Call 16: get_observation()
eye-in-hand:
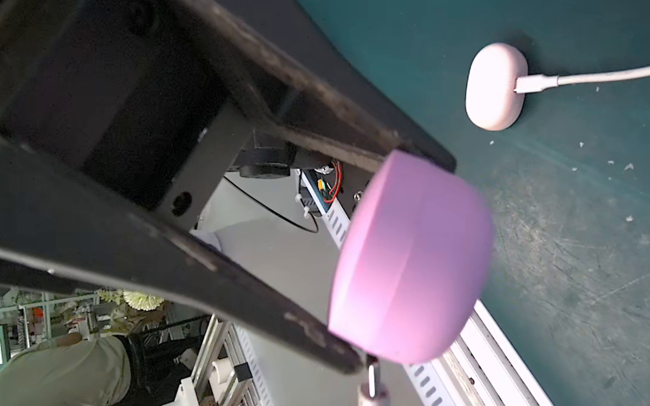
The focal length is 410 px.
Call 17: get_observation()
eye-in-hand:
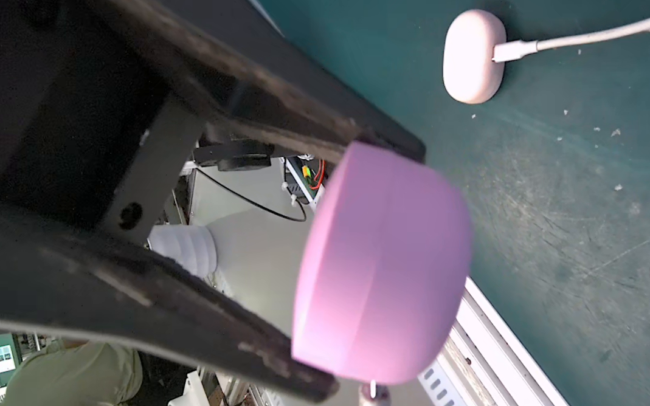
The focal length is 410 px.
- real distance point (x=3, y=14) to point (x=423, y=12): 32.9 centimetres
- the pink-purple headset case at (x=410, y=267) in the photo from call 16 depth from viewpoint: 6.9 centimetres
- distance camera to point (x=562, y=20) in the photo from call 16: 28.5 centimetres
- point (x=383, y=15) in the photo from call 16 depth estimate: 44.1 centimetres
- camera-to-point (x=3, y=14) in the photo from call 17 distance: 8.2 centimetres
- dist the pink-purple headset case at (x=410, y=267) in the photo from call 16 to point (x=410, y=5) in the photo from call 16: 39.3 centimetres
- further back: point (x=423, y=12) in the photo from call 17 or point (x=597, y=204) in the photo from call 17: point (x=423, y=12) in the photo from call 17
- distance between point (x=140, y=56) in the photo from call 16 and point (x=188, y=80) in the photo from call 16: 1.7 centimetres
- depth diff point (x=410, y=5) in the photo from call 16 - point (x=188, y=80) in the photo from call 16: 28.6 centimetres
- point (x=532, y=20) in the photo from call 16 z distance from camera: 30.5 centimetres
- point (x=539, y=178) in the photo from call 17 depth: 28.1 centimetres
